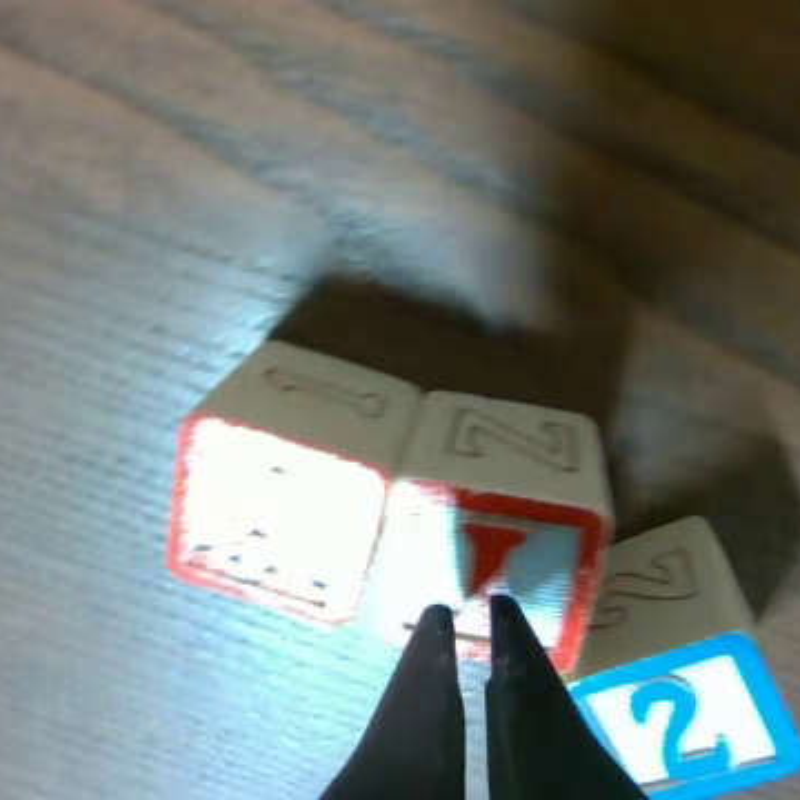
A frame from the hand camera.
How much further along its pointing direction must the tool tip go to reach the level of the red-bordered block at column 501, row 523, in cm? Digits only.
1.2
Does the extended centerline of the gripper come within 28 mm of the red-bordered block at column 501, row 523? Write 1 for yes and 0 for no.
1
